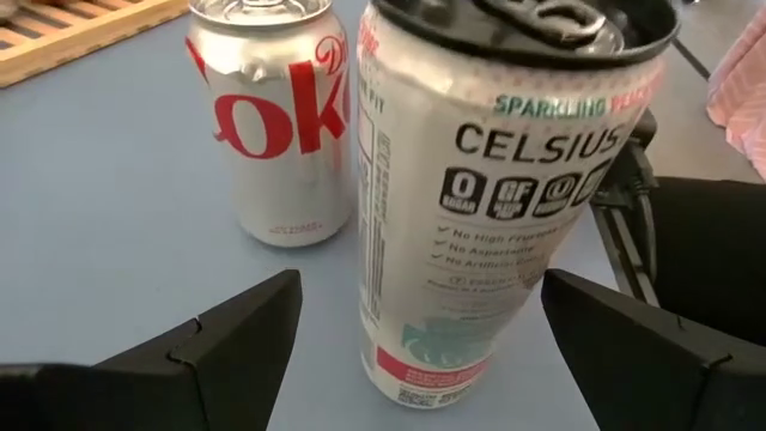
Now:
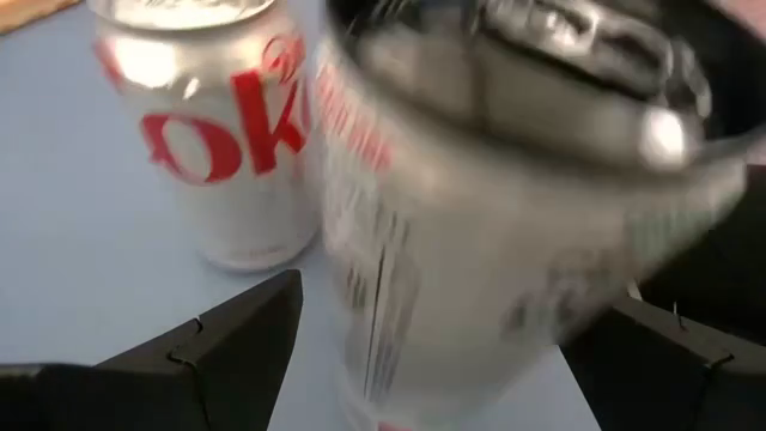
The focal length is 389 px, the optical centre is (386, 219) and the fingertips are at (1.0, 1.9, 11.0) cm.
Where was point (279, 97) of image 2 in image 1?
[326, 86]
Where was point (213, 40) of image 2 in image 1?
[277, 37]
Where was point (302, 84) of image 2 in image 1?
[345, 76]
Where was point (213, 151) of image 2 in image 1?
[269, 130]
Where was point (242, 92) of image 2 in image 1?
[297, 80]
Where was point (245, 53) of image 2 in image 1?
[302, 48]
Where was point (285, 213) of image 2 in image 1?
[323, 194]
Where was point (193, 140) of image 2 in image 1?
[254, 120]
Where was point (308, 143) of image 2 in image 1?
[346, 131]
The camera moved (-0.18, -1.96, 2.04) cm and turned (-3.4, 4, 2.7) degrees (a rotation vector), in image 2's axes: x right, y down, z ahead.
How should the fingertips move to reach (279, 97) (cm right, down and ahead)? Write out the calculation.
Match in image 1: (326, 86)
Lens distortion: small
Corrected for the turn = (326, 86) rotated by (3.4, -4, -2.7) degrees = (289, 61)
Disparity in y = 61 - 97 = -36 px
Pixels from centre = 61 - 219 = -158 px
Depth = (focal length * move down - pixels from centre * move ahead) / disparity = (389 * (-1.96) - (-158) * 2.04) / (-36) = (-762.44 - (-322.32)) / (-36) = -440.12 / (-36) = 12.2 cm
Right of the camera = (x - centre x) * depth / focal length = (279 - 386) * 12.2 / 389 = -3.4 cm
Down from the camera = (y - centre y) * depth / focal length = (97 - 219) * 12.2 / 389 = -3.8 cm
Offset = (right, down, depth) - fingertips = (-3.4, -3.8, 12.2) - (1.0, 1.9, 11.0) = (-4.4, -5.7, 1.2) cm
Between the fingers? no
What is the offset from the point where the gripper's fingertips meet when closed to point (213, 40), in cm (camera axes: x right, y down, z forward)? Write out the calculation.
Match in image 1: (277, 37)
Lens distortion: small
Corrected for the turn = (277, 37) rotated by (3.4, -4, -2.7) degrees = (234, 10)
Disparity in y = 10 - 40 = -30 px
Pixels from centre = 10 - 219 = -209 px
Depth = (focal length * move down - pixels from centre * move ahead) / disparity = (389 * (-1.96) - (-209) * 2.04) / (-30) = (-762.44 - (-426.36)) / (-30) = -336.08 / (-30) = 11.2 cm
Right of the camera = (x - centre x) * depth / focal length = (213 - 386) * 11.2 / 389 = -5.0 cm
Down from the camera = (y - centre y) * depth / focal length = (40 - 219) * 11.2 / 389 = -5.2 cm
Offset = (right, down, depth) - fingertips = (-5.0, -5.2, 11.2) - (1.0, 1.9, 11.0) = (-6.0, -7.1, 0.2) cm
Between the fingers? no
